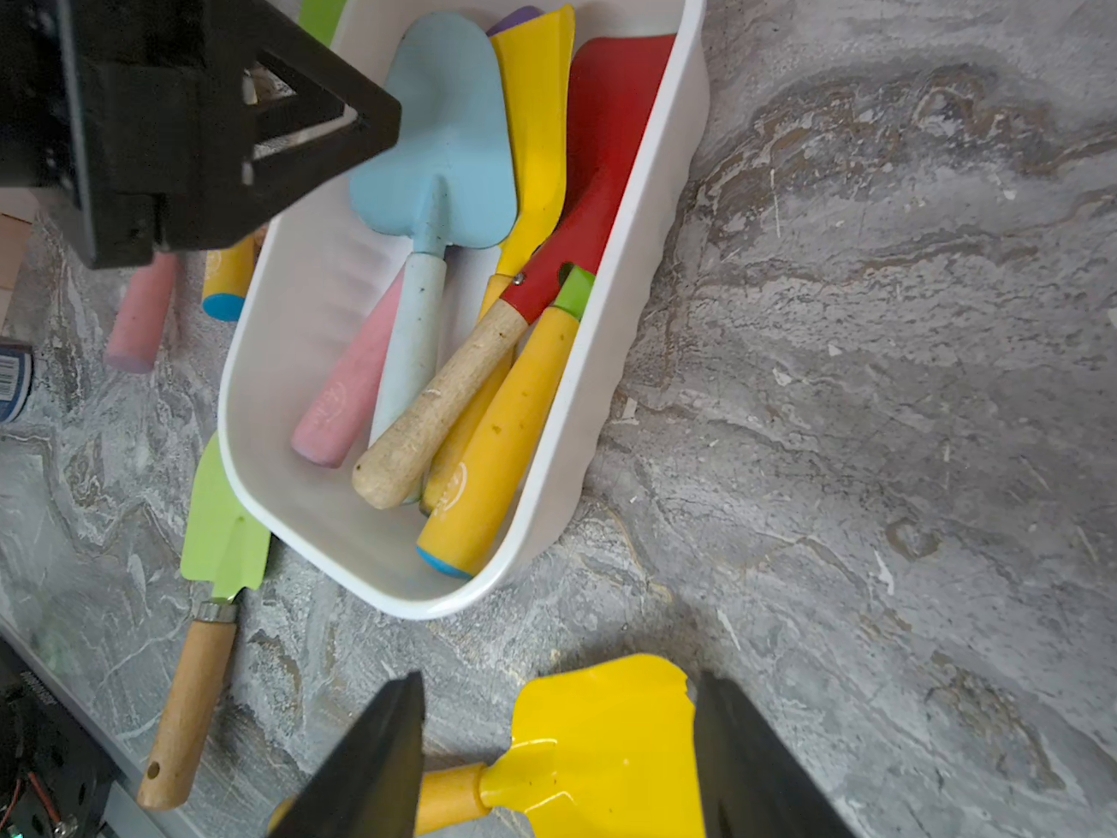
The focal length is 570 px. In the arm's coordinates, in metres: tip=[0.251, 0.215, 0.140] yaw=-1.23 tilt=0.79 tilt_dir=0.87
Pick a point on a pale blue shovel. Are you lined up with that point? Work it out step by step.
Pale blue shovel: at (434, 190)
Spot straight below the gripper: (728, 599)
Error right in the image ≈ -0.112 m
Error up in the image ≈ 0.157 m
Image right, in the arm's axes = (cos(yaw), sin(yaw)) = (cos(-1.23), sin(-1.23)) = (0.334, -0.942)
Image up, in the arm's axes = (-sin(yaw), cos(yaw)) = (0.942, 0.334)
Move = error right · image right + error up · image up = -0.112 · (0.334, -0.942) + 0.157 · (0.942, 0.334) = (0.110, 0.158) m
Goal = tip + move = (0.251, 0.215) + (0.110, 0.158) = (0.361, 0.373) m
Distance to move = √(0.110² + 0.158²) = 0.193 m
Lined up (within 0.02 m)? 0.193 ≥ 0.02, so no
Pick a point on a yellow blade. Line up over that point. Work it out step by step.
Yellow blade: at (531, 48)
Spot straight below the gripper: (728, 599)
Error right in the image ≈ -0.061 m
Error up in the image ≈ 0.202 m
Image right, in the arm's axes = (cos(yaw), sin(yaw)) = (cos(-1.23), sin(-1.23)) = (0.334, -0.942)
Image up, in the arm's axes = (-sin(yaw), cos(yaw)) = (0.942, 0.334)
Move = error right · image right + error up · image up = -0.061 · (0.334, -0.942) + 0.202 · (0.942, 0.334) = (0.170, 0.125) m
Goal = tip + move = (0.251, 0.215) + (0.170, 0.125) = (0.421, 0.340) m
Distance to move = √(0.170² + 0.125²) = 0.211 m
Lined up already (within 0.02 m)? 0.211 ≥ 0.02, so no
